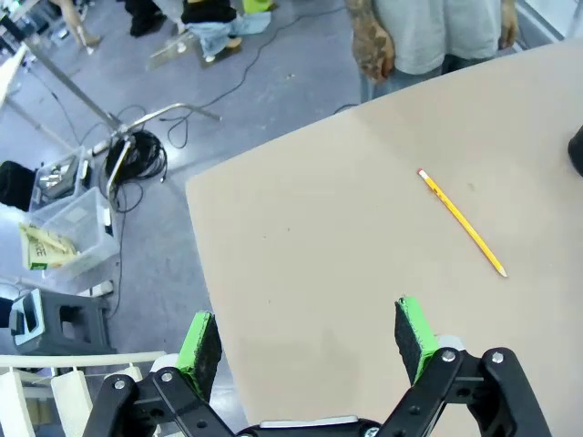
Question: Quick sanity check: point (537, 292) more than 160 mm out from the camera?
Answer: yes

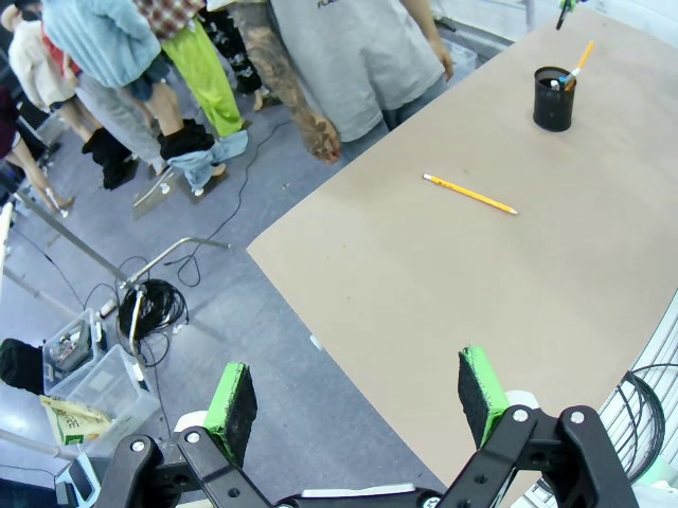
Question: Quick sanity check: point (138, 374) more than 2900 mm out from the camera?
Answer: no

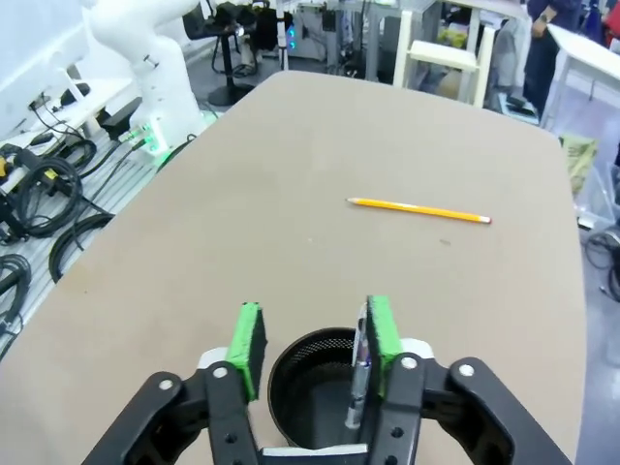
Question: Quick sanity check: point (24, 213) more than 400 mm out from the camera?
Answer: yes

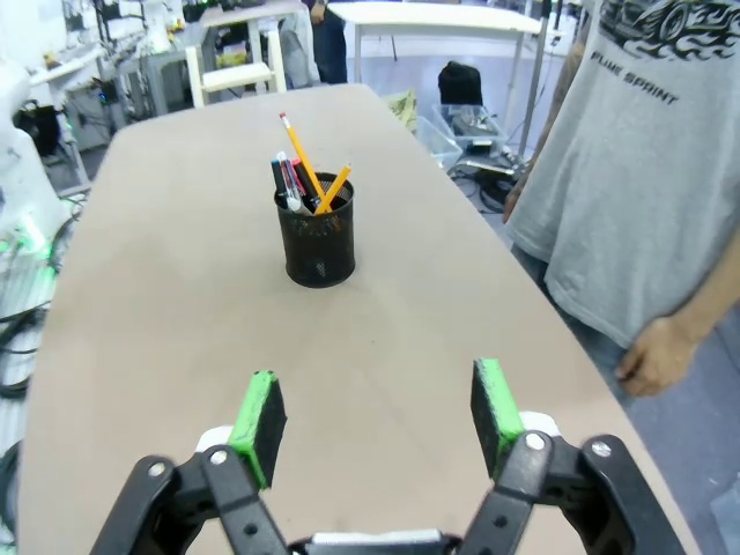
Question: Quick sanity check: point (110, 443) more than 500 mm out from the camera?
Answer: no

